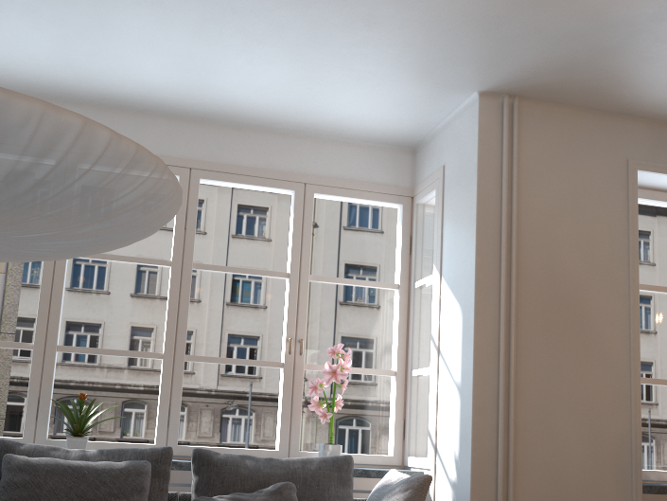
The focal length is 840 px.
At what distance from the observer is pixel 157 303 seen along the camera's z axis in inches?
2311

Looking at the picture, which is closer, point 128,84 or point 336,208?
point 128,84

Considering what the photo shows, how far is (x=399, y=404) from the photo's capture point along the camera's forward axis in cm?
496

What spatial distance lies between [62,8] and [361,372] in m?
2.55

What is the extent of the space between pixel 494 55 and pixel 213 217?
56.7m

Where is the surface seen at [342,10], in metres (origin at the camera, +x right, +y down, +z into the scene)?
(0.04, -1.04, 3.68)

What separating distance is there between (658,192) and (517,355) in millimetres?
1472

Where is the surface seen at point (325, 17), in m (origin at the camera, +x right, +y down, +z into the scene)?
(-0.03, -1.03, 3.75)

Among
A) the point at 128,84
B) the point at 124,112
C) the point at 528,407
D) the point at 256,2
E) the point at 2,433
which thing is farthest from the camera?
the point at 2,433

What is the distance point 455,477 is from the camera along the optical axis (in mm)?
4166

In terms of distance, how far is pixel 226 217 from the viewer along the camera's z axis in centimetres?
5988

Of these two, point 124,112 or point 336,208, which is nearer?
point 124,112

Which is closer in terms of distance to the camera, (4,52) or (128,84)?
(4,52)

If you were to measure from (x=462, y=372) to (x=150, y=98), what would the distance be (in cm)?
229

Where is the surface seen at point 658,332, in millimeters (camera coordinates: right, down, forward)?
(19478, 4931, 49787)

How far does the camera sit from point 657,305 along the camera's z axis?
5024cm

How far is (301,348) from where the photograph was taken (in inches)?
190

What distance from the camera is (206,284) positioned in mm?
58935

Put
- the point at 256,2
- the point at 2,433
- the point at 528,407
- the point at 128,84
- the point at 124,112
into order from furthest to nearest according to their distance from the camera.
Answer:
the point at 2,433 → the point at 124,112 → the point at 128,84 → the point at 528,407 → the point at 256,2

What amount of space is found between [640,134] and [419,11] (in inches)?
67.0

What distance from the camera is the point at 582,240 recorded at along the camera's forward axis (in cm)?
442

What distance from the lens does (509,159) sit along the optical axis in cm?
440

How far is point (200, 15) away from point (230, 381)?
180 ft
